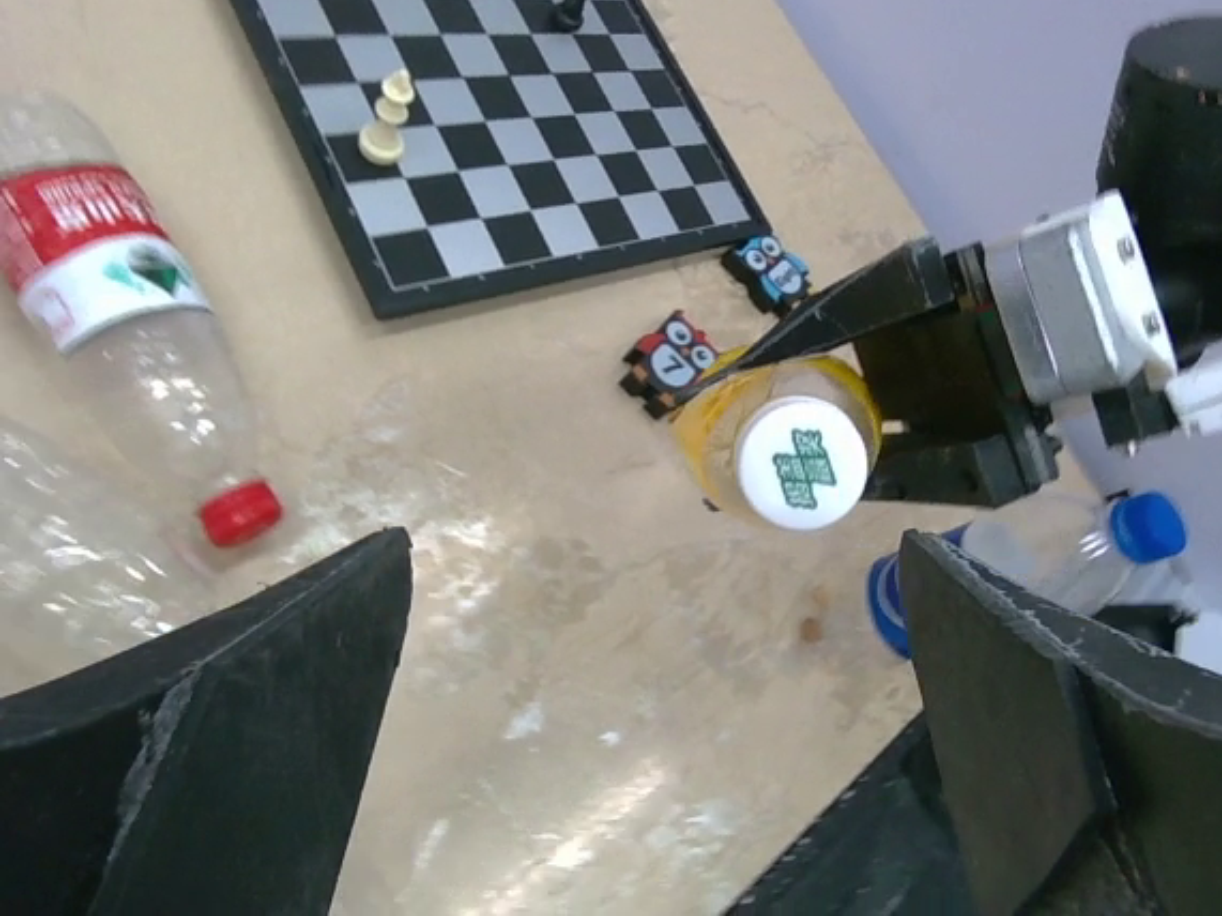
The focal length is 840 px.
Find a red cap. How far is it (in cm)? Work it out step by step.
Pixel: (245, 510)
Endpoints: (229, 490), (253, 538)
Size in pixels = sqrt((253 - 229)^2 + (538 - 490)^2) = 54 px
Real size ≈ 2.4 cm
Depth = focal length * real size / size in pixels = 840 * 2.4 / 54 = 37.3 cm
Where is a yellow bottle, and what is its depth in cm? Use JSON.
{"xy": [777, 439], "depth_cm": 18.5}
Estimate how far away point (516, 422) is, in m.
0.493
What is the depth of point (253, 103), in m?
0.491
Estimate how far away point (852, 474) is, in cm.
18.5
